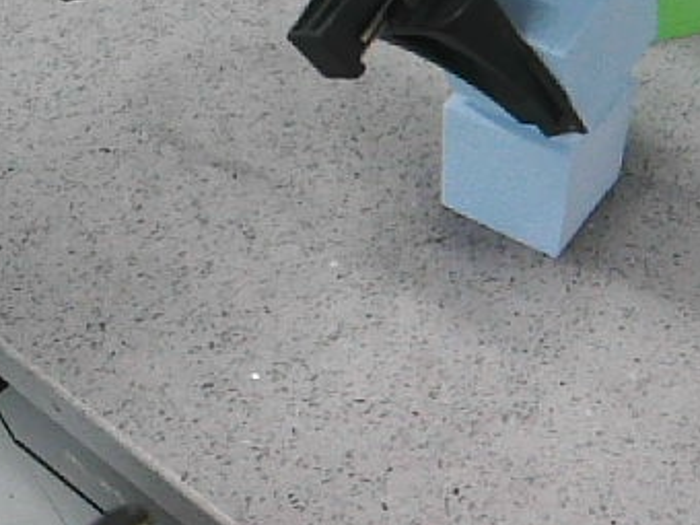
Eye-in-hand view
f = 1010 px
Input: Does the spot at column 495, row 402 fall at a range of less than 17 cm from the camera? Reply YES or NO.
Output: NO
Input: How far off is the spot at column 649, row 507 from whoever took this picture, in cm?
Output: Around 35.3 cm.
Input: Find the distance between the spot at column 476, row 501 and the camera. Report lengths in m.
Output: 0.358 m.
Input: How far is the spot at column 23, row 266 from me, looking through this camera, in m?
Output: Estimated at 0.440 m.
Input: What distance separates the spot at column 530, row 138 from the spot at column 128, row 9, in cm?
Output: I get 26.0 cm.
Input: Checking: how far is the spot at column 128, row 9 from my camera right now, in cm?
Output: That's 55.3 cm.
